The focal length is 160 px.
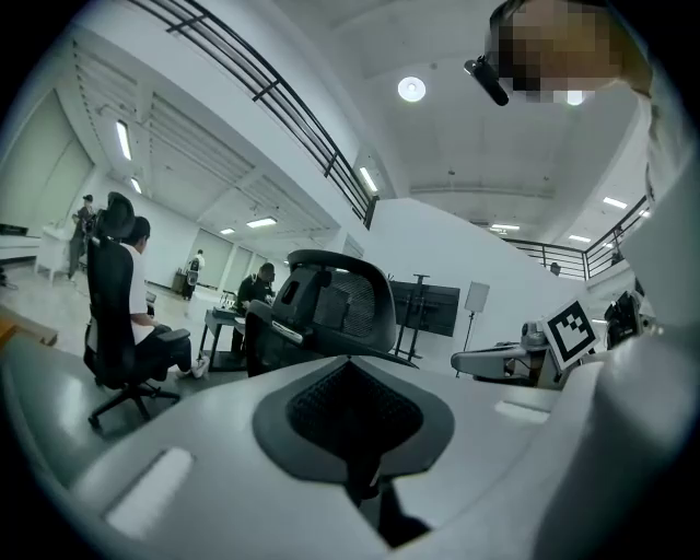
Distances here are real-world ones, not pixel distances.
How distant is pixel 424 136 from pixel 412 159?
0.973 meters

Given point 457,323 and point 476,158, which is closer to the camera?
point 457,323

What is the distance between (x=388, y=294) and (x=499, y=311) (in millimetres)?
2967

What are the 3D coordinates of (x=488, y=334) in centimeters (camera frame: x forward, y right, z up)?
(206.6, 217.4, -90.0)

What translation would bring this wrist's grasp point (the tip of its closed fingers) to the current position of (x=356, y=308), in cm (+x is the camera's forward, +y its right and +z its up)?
(23.2, 0.6, -1.4)

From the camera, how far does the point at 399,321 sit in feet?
7.946

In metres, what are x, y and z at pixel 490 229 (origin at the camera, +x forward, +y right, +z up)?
(5.746, 6.112, 2.072)

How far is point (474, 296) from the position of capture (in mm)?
1969

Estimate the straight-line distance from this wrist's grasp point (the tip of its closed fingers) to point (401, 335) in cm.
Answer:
244.6

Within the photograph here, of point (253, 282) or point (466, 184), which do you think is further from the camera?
point (466, 184)

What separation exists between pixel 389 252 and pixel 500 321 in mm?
2341

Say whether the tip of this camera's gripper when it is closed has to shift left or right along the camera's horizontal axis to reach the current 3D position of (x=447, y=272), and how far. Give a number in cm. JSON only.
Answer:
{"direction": "right", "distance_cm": 171.3}

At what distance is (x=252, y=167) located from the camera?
2.008 m

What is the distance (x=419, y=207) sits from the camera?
3.304 meters

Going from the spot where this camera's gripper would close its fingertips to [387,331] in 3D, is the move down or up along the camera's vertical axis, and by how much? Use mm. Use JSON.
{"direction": "down", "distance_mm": 52}

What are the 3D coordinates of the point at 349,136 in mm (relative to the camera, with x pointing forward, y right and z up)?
(3053, 0, 3164)

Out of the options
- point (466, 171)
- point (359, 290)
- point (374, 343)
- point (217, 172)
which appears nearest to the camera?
point (374, 343)

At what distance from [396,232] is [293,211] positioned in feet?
7.126

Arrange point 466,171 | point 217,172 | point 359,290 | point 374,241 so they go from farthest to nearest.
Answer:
1. point 466,171
2. point 374,241
3. point 217,172
4. point 359,290

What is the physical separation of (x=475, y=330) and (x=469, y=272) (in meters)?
0.973

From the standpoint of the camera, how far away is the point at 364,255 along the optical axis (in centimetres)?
353.4

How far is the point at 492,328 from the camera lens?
81.21 inches

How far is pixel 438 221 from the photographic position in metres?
3.002

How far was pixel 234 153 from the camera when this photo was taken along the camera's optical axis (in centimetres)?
172.7

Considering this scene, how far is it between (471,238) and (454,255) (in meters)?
0.483

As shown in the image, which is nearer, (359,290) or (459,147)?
(359,290)

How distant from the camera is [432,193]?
5.783 m
